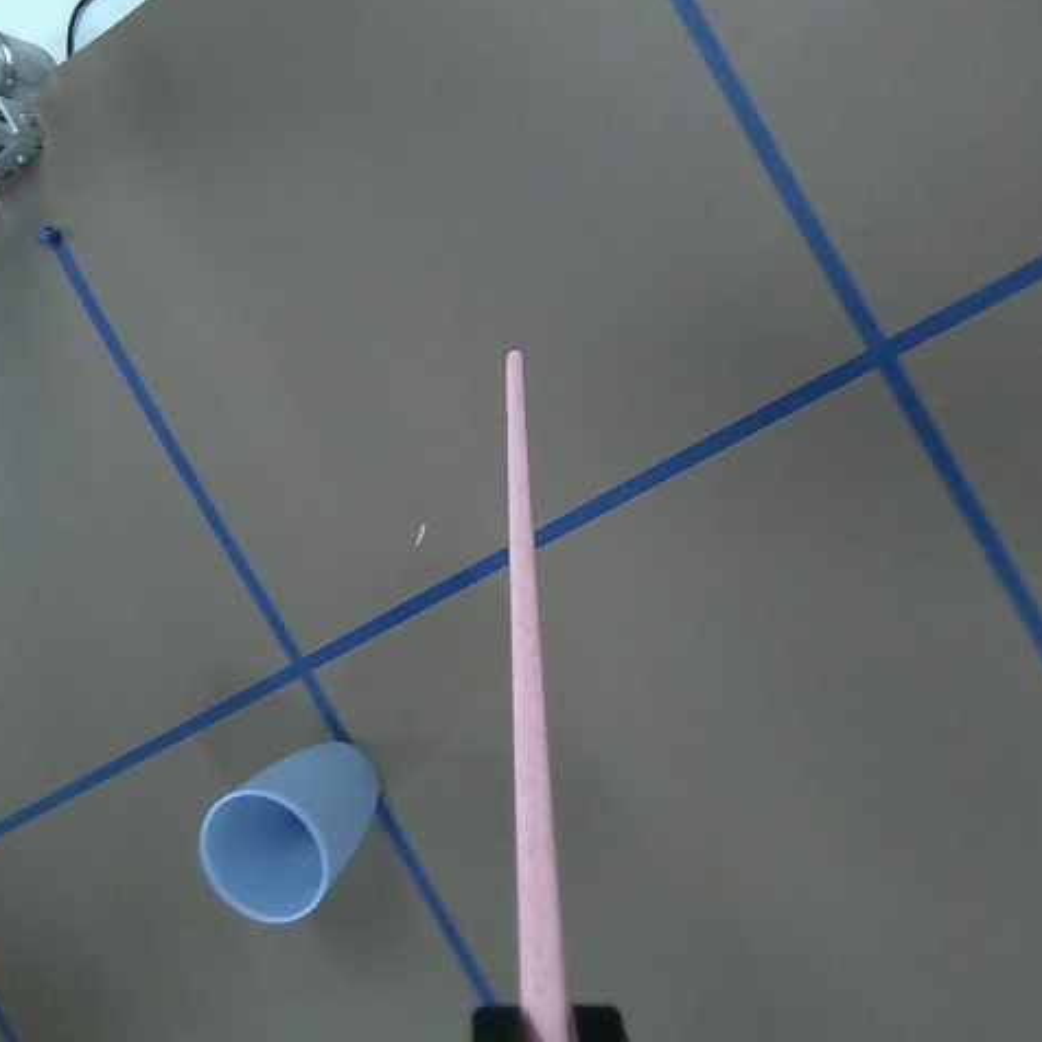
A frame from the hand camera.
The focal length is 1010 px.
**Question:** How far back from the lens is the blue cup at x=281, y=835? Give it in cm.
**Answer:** 63.6 cm

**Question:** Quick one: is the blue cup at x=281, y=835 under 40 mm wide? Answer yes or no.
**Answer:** No

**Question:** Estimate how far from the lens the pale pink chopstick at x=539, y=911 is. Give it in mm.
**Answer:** 162 mm

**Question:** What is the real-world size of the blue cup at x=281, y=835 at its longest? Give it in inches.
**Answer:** 4.6 in

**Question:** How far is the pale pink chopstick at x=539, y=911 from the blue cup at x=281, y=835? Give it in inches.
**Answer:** 20.1 in

